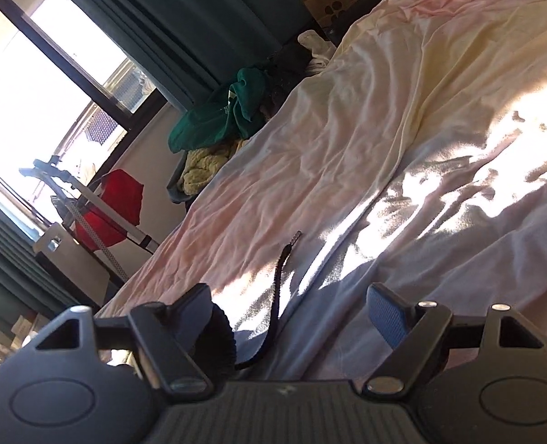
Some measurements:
nearer item, the point at x=363, y=39 vs the point at x=17, y=339: point at x=363, y=39
measured depth of the point at x=424, y=330 (centimetres): 7.7
depth of the point at x=531, y=7 (centimetres): 30.2
camera-to-point at x=400, y=45 distance (centimetres): 51.9
the point at x=543, y=101 z distance from camera (centimetres): 23.0
depth of the point at x=513, y=426 (centimetres): 3.9
